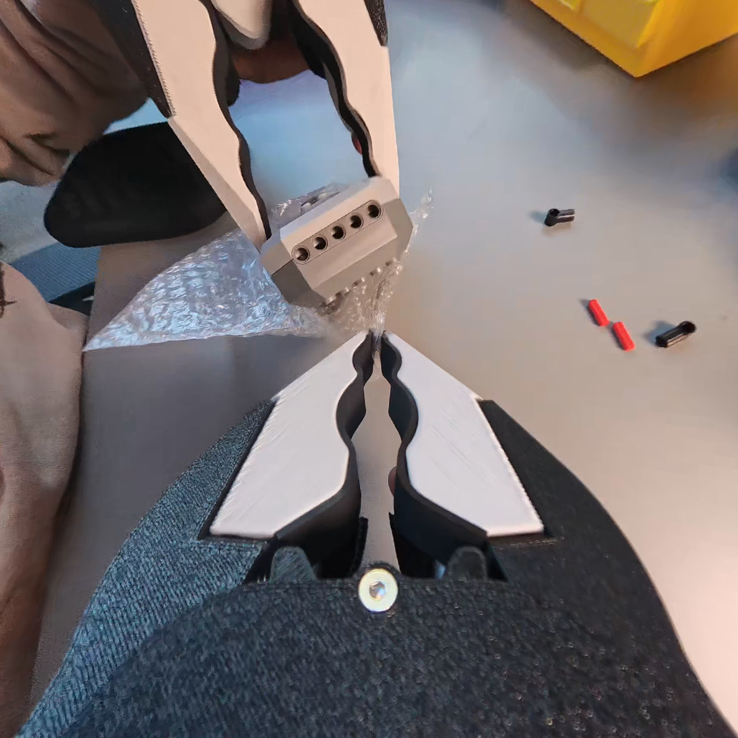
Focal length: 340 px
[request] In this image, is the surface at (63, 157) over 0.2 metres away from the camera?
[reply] yes
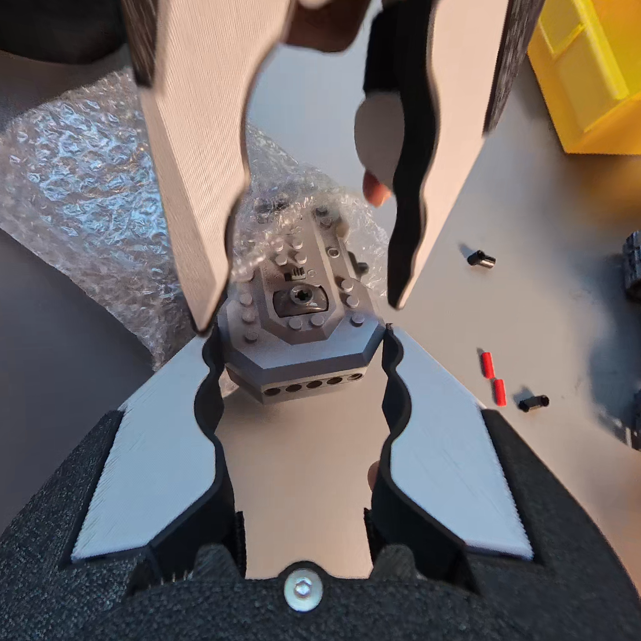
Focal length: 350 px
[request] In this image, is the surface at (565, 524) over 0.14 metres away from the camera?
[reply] no
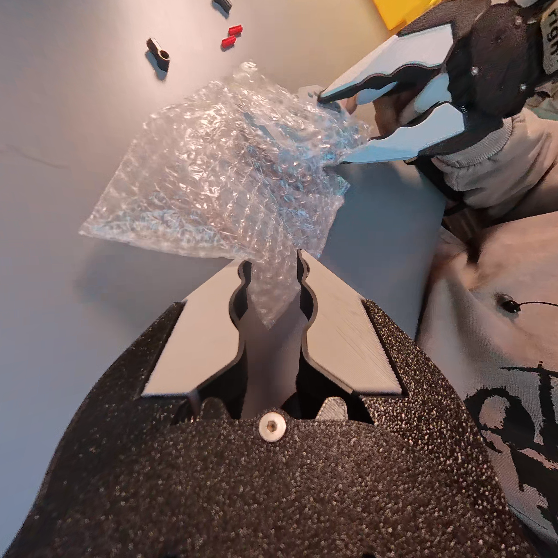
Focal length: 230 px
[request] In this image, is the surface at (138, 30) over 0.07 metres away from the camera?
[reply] yes
